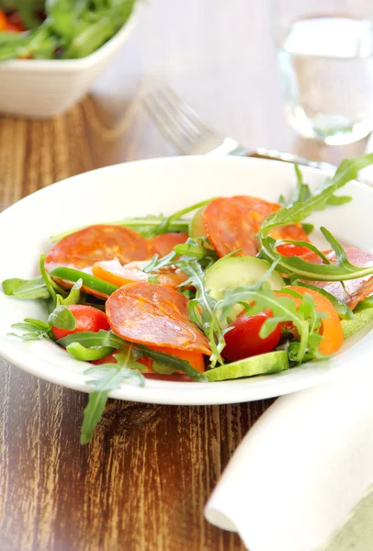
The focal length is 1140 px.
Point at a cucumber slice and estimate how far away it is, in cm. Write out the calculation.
Pixel: (251, 366)
Edge pixels: (206, 376), (287, 359)
Apparent span = √((287 - 206)² + (376 - 359)²) = 83 px
Real span ≈ 4.1 cm
Distance from the camera = focal length × real span / apparent span = 1140 × 4.1 / 83 = 56.3 cm
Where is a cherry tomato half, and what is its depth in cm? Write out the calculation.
Pixel: (249, 337)
Edge pixels: (221, 353), (278, 324)
Apparent span = √((278 - 221)² + (353 - 324)²) = 64 px
Real span ≈ 3.3 cm
Distance from the camera = focal length × real span / apparent span = 1140 × 3.3 / 64 = 58.8 cm
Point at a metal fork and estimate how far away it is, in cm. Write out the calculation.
Pixel: (204, 135)
Edge pixels: (143, 102), (334, 170)
Apparent span = √((334 - 143)² + (170 - 102)²) = 203 px
Real span ≈ 16.1 cm
Distance from the camera = focal length × real span / apparent span = 1140 × 16.1 / 203 = 90.4 cm
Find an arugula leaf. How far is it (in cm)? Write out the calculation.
Pixel: (136, 349)
Edge pixels: (59, 340), (202, 375)
Apparent span = √((202 - 59)² + (375 - 340)²) = 147 px
Real span ≈ 7.5 cm
Distance from the camera = focal length × real span / apparent span = 1140 × 7.5 / 147 = 58.2 cm
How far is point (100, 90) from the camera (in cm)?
106.8
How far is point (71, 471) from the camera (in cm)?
56.6
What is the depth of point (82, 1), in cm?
98.7
